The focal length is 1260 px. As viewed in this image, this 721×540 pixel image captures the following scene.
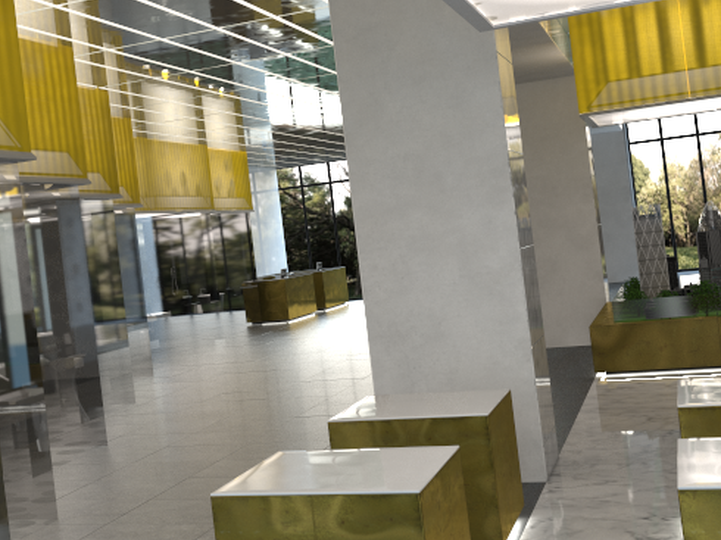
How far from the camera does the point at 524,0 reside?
9.24 m

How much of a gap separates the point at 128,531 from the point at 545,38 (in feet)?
38.0

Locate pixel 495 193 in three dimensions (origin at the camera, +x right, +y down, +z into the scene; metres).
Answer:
(1.29, -0.78, 13.56)

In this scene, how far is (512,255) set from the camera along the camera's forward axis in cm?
1355

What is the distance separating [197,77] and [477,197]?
35.4 feet

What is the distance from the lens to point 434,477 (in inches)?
322

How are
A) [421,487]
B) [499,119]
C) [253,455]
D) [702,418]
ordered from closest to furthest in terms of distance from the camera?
[421,487]
[702,418]
[499,119]
[253,455]

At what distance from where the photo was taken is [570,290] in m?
27.2

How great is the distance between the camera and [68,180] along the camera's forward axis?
1744 centimetres

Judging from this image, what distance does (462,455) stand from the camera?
34.9 feet

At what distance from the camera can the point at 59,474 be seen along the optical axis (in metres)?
15.9

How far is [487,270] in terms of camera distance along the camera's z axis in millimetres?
13617

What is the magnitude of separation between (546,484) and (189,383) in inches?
542

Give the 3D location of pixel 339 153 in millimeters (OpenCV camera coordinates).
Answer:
(-882, -4488, 49979)

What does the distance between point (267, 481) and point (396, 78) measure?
21.3 ft

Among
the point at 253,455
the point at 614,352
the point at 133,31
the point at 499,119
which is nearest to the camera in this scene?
the point at 499,119

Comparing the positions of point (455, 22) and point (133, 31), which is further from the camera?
point (133, 31)

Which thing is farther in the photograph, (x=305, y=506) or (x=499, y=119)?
(x=499, y=119)

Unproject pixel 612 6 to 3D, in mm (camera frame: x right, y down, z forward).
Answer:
(1767, -1927, 9975)

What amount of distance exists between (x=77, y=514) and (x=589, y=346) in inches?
608

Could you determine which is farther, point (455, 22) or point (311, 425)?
point (311, 425)

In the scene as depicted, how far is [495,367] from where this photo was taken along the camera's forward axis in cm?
1365

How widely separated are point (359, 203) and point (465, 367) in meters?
2.01
